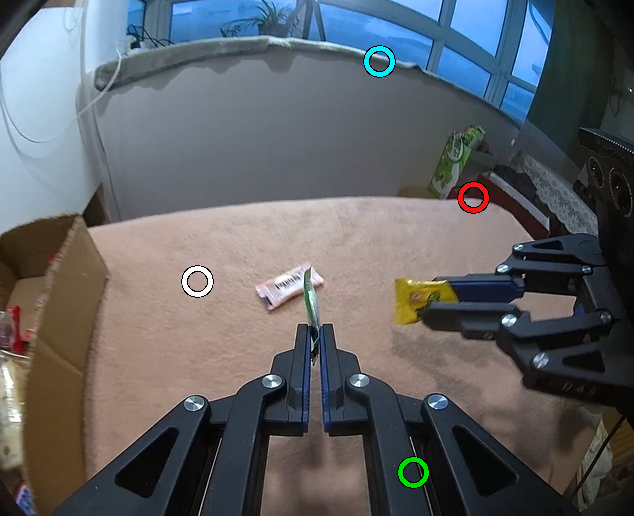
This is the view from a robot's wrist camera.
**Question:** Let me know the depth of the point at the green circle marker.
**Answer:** 4.0 cm

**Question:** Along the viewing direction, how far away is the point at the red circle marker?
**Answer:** 70.9 cm

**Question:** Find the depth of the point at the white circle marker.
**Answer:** 17.7 cm

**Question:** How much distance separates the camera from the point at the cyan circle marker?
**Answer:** 50.1 cm

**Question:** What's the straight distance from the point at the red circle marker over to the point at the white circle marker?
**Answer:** 84.5 cm

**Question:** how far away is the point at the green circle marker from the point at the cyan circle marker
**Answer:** 74.8 cm

